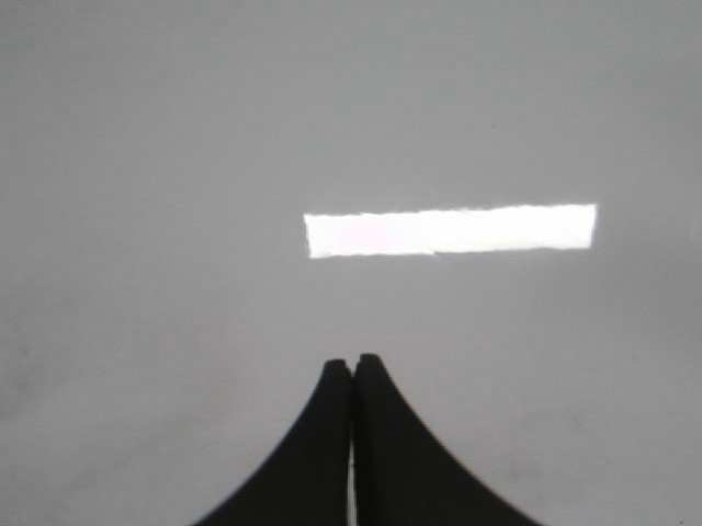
The point at <587, 18> sits 35.5 cm from the camera.
The point at <320, 98> sits 34.9 cm from the camera.
The point at <352, 453> sits 10.6 cm from the camera.
